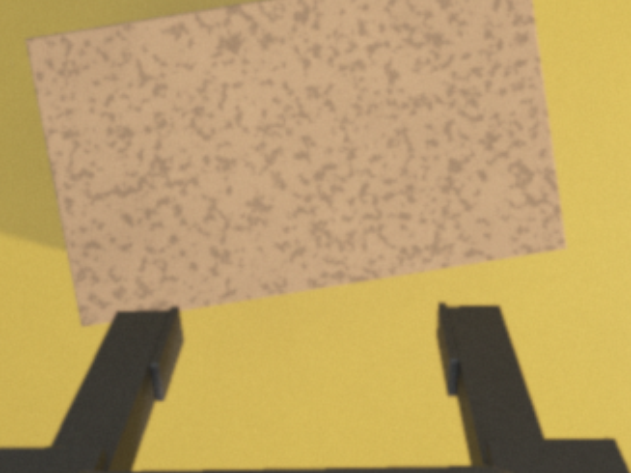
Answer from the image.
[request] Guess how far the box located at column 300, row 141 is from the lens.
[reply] Approximately 240 mm.
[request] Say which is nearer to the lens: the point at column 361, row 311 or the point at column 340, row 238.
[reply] I'd say the point at column 340, row 238.
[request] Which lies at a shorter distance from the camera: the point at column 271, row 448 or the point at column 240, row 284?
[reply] Going with the point at column 240, row 284.
